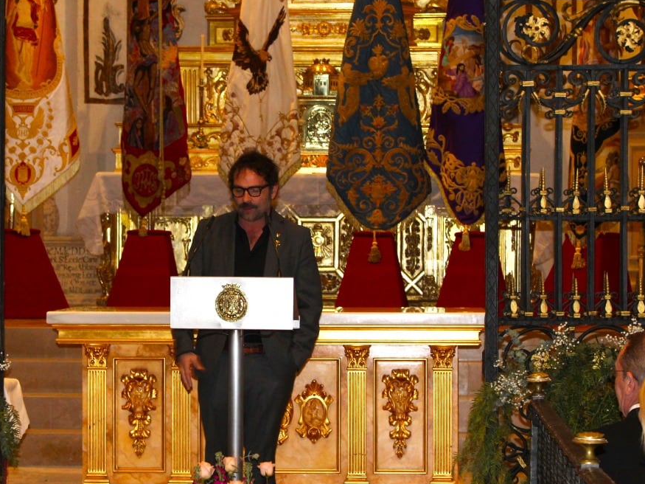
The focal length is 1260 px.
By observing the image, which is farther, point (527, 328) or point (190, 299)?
point (527, 328)

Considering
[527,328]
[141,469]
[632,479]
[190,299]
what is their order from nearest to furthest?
[632,479]
[190,299]
[527,328]
[141,469]

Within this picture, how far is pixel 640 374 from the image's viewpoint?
4.05 m

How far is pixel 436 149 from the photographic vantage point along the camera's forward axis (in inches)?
312

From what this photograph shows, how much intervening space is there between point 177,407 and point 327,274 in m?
3.73

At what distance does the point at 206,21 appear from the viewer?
12.5 meters

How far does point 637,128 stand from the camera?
38.6 ft

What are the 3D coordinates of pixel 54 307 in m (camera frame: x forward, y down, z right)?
(9.75, 0.51, -2.08)

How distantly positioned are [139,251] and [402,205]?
2.13 metres

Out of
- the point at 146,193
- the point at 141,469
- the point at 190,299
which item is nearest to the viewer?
the point at 190,299

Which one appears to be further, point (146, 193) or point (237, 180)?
point (146, 193)

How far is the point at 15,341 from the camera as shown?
29.5 feet

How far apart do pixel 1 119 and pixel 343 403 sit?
238cm

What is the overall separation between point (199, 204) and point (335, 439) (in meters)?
4.03

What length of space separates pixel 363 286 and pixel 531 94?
10.6ft

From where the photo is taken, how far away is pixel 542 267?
10.2 metres

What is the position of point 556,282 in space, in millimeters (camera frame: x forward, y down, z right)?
(5523, 174, 1012)

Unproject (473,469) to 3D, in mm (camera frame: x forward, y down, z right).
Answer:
(5343, 956, 634)

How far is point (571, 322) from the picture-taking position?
5489mm

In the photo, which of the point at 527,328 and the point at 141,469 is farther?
the point at 141,469

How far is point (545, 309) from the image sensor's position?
549 cm

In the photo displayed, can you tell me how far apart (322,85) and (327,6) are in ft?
3.27

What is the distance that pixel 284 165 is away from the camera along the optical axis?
362 inches
